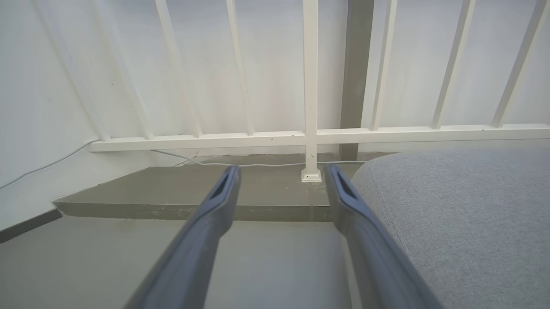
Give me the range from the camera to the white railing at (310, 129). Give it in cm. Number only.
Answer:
67.3
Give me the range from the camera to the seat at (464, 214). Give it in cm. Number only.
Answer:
24.9
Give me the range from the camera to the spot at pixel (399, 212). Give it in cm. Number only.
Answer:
29.0
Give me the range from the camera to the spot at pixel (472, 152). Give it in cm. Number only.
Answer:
35.2
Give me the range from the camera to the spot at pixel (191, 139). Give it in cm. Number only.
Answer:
73.4
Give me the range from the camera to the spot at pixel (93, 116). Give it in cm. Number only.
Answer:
74.6
